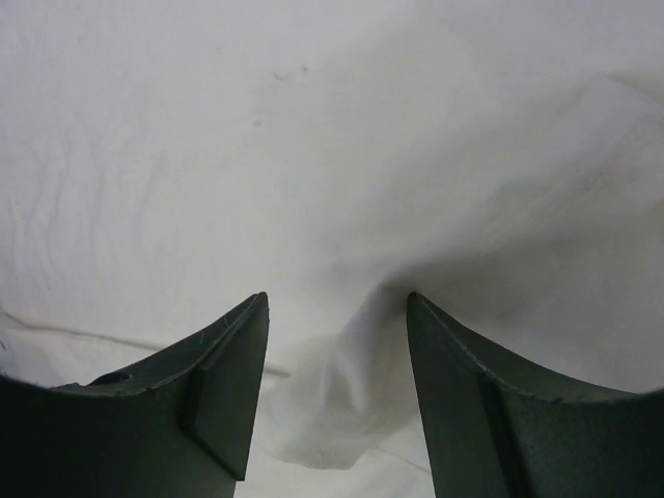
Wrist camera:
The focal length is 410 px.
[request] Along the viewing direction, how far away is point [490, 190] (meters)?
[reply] 0.145
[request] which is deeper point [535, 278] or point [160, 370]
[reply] point [535, 278]
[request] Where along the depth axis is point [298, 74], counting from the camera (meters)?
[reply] 0.175
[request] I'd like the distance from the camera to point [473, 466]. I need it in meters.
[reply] 0.078
